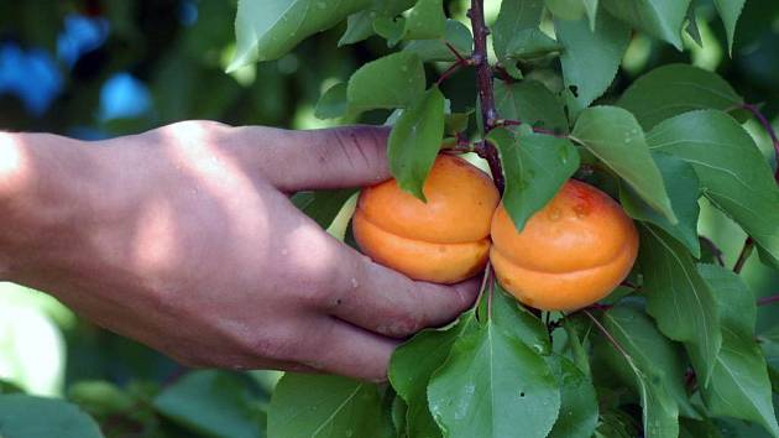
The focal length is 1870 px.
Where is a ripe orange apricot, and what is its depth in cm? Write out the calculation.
Position in the image: (565, 250)
Edge pixels: (495, 272), (634, 227)
Apparent span = sqrt((634 - 495)^2 + (272 - 227)^2) = 146 px
Physical span ≈ 5.0 cm
Distance = focal length * physical span / apparent span = 1870 * 5.0 / 146 = 64.0 cm
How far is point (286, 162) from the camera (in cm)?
64.5
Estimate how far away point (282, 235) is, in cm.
62.6
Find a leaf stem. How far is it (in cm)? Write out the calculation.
Position in the image: (611, 339)
Edge pixels: (585, 311), (637, 369)
Apparent span = sqrt((637 - 585)^2 + (369 - 311)^2) = 78 px
Physical span ≈ 2.8 cm
Distance = focal length * physical span / apparent span = 1870 * 2.8 / 78 = 67.1 cm
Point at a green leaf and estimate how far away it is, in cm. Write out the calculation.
Position in the image: (680, 298)
Edge pixels: (647, 225), (710, 380)
Apparent span = sqrt((710 - 647)^2 + (380 - 225)^2) = 167 px
Physical span ≈ 5.8 cm
Distance = focal length * physical span / apparent span = 1870 * 5.8 / 167 = 64.9 cm
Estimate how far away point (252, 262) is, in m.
0.618
